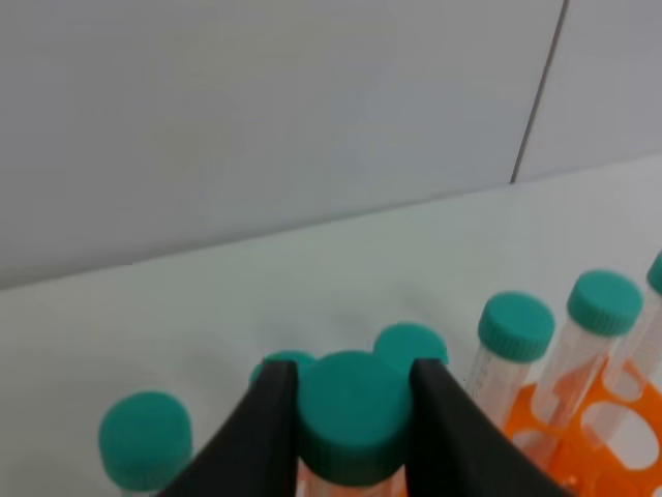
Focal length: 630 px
What is the distance between the surface at [425, 391] and the surface at [32, 155], measured point to point?
A: 16.1 centimeters
B: 51.5 centimeters
C: 28.8 centimeters
=> C: 28.8 centimeters
For this image, is the surface at [134, 226] less than 16 centimeters away from the camera?
A: Yes
B: No
=> B: No
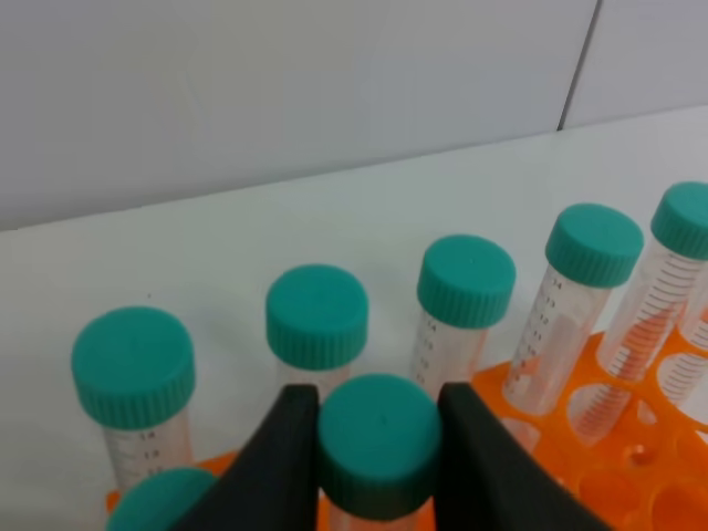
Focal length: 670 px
What is the distance between the surface at [308, 226] and the surface at [675, 378], measured point to point?
A: 2.3 centimeters
B: 4.7 centimeters
C: 9.6 centimeters
D: 19.7 centimeters
=> D: 19.7 centimeters
For this image, is the surface at [125, 372] less than 20 centimeters away from the camera?
A: No
B: Yes
=> B: Yes
